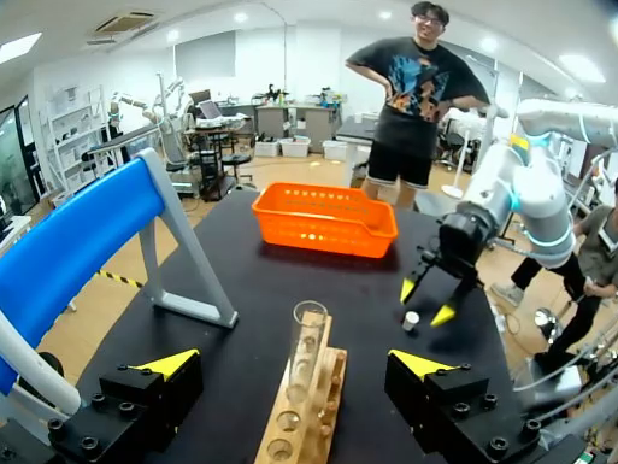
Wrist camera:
Please determine whether point x=324, y=82 is closer to the camera than point x=275, y=213. Yes or no?
no
Please identify which of point x=357, y=352 and point x=362, y=456 is nearest the camera.
point x=362, y=456
Depth comparison between point x=455, y=283 and point x=478, y=341: which is farther?
point x=455, y=283
Estimate, in the real 3D scene, the distance from point x=390, y=252 to point x=455, y=283.
16.2 cm
Tell me the distance from the camera to point x=390, y=252.
54.6 cm
how far is it point x=478, y=341 to point x=357, y=352
23.0 cm
Give me the direct distance from point x=275, y=213 to point x=362, y=456.
42.8 cm
